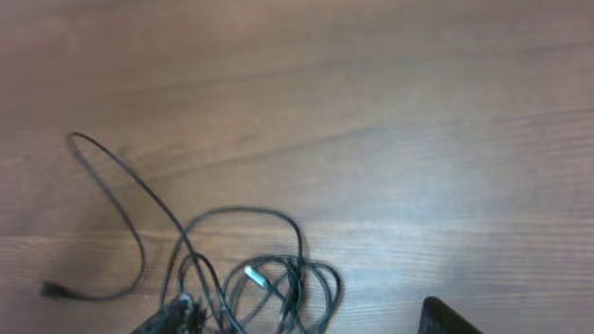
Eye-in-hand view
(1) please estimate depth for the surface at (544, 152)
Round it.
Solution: 16 inches
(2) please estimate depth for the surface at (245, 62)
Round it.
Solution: 22 inches
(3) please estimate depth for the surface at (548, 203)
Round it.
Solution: 16 inches
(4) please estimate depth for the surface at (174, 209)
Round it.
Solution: 20 inches
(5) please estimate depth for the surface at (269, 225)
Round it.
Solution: 19 inches
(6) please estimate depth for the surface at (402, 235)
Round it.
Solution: 17 inches
